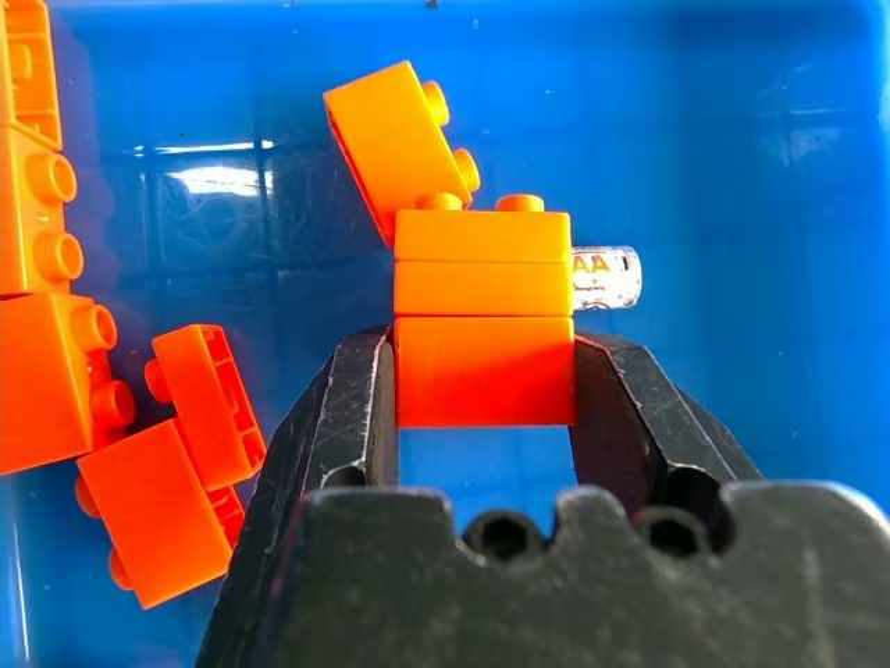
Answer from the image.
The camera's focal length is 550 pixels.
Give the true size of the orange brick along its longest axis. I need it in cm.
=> About 3.1 centimeters, I think.
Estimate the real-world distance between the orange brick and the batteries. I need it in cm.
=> Just about 3.2 centimeters.
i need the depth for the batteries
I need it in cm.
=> I'd say 11.4 centimeters.
